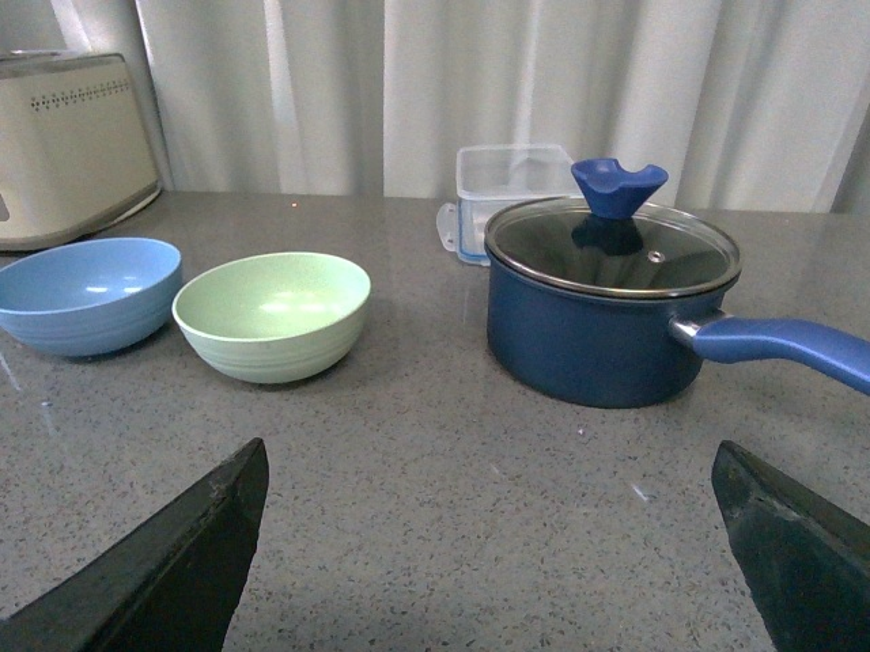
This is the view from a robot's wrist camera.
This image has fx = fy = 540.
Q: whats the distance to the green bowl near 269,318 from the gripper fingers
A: Approximately 36.0 cm.
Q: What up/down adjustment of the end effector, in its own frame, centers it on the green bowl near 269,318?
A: 13.6 cm down.
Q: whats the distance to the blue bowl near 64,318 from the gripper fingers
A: Approximately 36.2 cm.
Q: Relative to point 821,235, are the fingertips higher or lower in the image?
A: Lower.
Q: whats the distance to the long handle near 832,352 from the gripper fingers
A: Approximately 22.1 cm.
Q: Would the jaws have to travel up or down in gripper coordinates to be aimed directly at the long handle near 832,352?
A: Down.
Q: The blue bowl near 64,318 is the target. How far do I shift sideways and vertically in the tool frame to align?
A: 25.5 cm left, 10.0 cm down.
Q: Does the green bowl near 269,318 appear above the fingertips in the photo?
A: Yes.
